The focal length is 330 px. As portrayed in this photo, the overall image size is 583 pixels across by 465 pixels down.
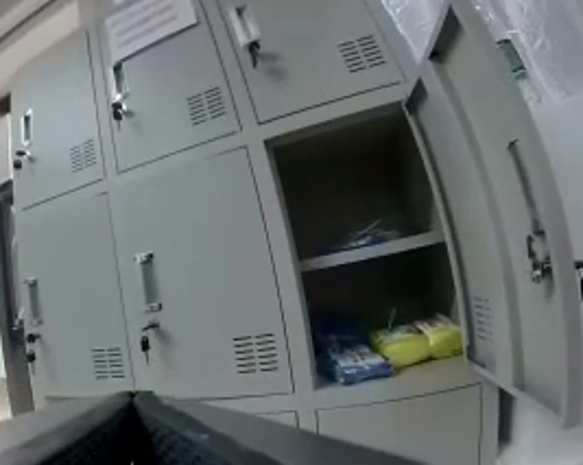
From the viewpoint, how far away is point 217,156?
0.573 m

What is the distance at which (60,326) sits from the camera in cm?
54.3

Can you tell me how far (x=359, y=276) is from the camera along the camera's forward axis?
92.2cm

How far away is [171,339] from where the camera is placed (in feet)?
1.769

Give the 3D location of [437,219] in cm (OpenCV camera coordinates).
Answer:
(29.2, -2.5, 70.0)

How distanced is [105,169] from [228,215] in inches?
10.90

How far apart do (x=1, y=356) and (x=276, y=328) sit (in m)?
1.795

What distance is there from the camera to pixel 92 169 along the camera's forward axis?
58.4cm

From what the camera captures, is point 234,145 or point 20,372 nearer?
point 234,145

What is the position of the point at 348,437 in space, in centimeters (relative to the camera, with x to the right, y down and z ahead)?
(11.1, 31.9, 51.5)

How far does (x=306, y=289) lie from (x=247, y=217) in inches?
16.57

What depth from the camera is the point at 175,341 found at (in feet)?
1.764

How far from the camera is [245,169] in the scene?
0.568 metres

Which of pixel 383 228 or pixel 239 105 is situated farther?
pixel 383 228

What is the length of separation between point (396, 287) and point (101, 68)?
35.53 inches

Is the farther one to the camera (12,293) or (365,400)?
(12,293)

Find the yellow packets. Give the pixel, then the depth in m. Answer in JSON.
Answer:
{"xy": [418, 341], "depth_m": 0.600}

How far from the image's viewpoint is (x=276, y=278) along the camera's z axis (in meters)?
0.549
